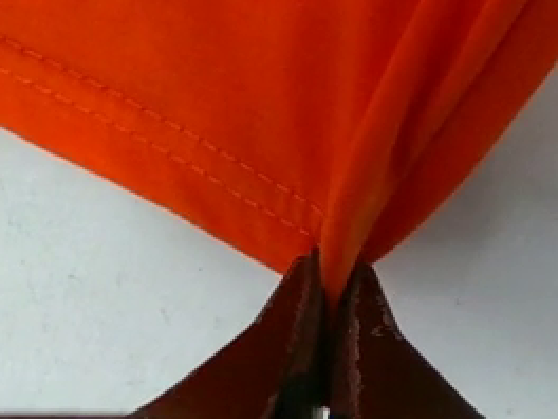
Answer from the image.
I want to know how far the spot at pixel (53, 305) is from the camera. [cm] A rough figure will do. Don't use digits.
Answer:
Nineteen centimetres.
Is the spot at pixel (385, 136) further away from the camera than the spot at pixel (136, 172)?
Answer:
No.
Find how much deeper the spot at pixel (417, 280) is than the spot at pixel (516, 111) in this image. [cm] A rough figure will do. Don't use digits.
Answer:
Three centimetres.
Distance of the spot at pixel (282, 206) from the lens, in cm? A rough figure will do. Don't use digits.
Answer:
Sixteen centimetres.
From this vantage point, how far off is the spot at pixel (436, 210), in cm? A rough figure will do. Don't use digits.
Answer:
Sixteen centimetres.
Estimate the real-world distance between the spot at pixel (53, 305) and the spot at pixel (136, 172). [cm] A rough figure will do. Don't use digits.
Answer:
Four centimetres.
